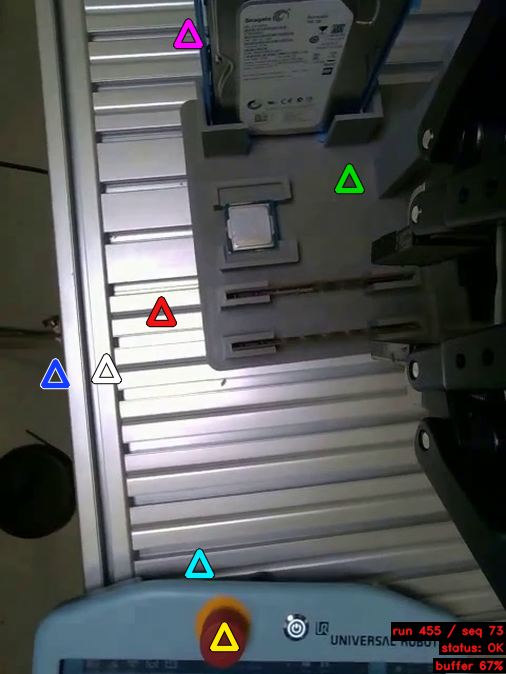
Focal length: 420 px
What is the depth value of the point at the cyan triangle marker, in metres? 0.307
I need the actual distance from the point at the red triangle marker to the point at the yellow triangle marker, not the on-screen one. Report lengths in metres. 0.220
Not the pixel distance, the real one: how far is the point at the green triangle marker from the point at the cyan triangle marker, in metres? 0.311
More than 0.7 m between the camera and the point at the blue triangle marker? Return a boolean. true
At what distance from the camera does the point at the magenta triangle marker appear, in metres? 0.322
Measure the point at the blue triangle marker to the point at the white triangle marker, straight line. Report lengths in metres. 0.892
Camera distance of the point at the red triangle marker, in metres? 0.314
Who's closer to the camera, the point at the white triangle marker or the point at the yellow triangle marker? point at the yellow triangle marker
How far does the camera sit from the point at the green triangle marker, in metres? 0.317
